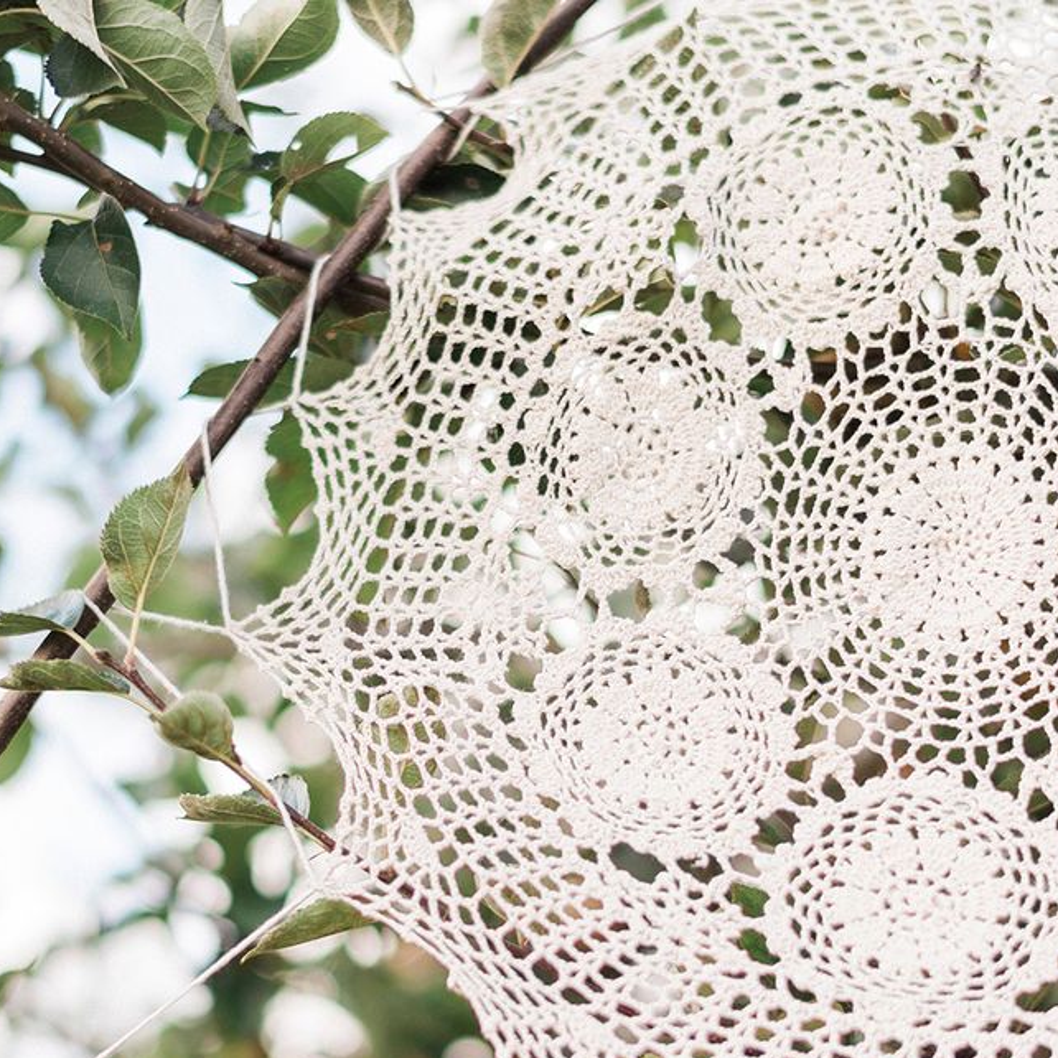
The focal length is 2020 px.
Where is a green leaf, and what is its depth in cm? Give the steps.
Position in the image: (279, 384)
Endpoints: (187, 391), (353, 369)
Apparent span = √((353 − 187)² + (391 − 369)²) = 167 px
Physical span ≈ 6.8 cm
Depth = focal length × physical span ÷ apparent span = 2020 × 6.8 ÷ 167 = 82.3 cm
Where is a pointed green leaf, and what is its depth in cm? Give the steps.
Position in the image: (145, 536)
Endpoints: (117, 599), (178, 468)
Apparent span = √((178 − 117)² + (599 − 468)²) = 145 px
Physical span ≈ 4.9 cm
Depth = focal length × physical span ÷ apparent span = 2020 × 4.9 ÷ 145 = 68.3 cm
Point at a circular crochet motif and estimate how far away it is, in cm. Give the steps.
Position in the image: (645, 458)
Endpoints: (599, 587), (684, 337)
Apparent span = √((684 − 599)² + (587 − 337)²) = 264 px
Physical span ≈ 9.4 cm
Depth = focal length × physical span ÷ apparent span = 2020 × 9.4 ÷ 264 = 71.9 cm
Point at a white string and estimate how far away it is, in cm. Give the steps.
Position in the image: (215, 529)
Endpoints: (203, 427), (228, 628)
Apparent span = √((228 − 203)² + (628 − 427)²) = 203 px
Physical span ≈ 6.7 cm
Depth = focal length × physical span ÷ apparent span = 2020 × 6.7 ÷ 203 = 66.7 cm
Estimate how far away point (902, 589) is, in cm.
72.1
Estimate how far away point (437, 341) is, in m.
0.737
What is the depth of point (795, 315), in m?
0.720
